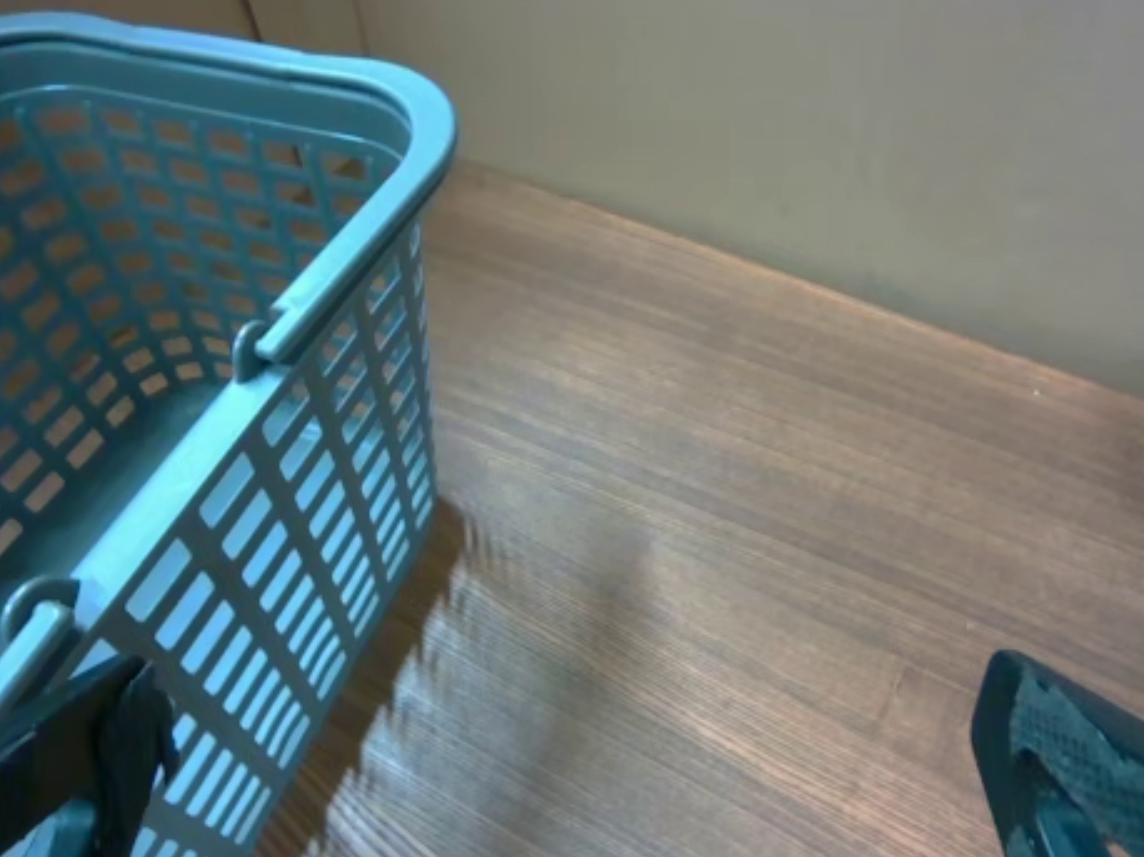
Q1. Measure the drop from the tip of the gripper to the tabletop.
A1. About 36.3 centimeters

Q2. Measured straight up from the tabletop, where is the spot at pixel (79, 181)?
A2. About 20.2 centimeters

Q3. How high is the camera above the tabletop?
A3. About 45.8 centimeters

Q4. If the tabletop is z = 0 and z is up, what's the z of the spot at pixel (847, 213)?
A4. About 6.5 centimeters

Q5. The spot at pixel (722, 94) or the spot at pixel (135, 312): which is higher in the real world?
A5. The spot at pixel (722, 94)

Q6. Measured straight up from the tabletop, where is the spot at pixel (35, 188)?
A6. About 20.7 centimeters

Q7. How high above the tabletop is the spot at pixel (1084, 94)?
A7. About 19.5 centimeters

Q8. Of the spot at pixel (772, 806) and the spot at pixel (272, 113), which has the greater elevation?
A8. The spot at pixel (272, 113)

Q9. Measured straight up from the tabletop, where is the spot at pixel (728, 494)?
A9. About 0.0 centimeters

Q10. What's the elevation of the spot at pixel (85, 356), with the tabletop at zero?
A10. About 10.3 centimeters

